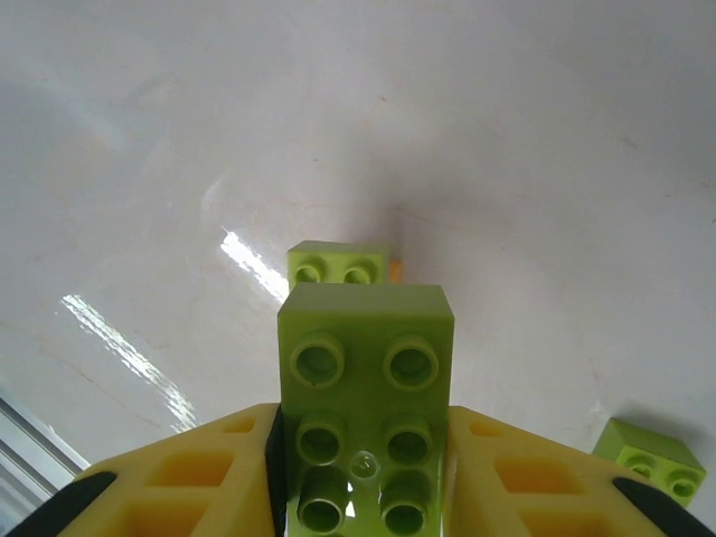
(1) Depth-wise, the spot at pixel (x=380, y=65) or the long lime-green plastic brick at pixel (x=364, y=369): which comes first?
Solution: the long lime-green plastic brick at pixel (x=364, y=369)
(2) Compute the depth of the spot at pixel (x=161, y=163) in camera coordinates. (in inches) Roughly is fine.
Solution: 8 inches
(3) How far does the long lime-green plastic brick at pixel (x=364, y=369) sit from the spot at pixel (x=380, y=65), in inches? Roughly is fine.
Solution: 6 inches
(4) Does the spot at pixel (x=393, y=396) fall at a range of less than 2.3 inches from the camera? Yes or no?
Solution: no
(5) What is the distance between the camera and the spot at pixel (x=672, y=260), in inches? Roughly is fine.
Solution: 7 inches
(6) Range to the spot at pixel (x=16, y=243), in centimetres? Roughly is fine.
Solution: 24 centimetres
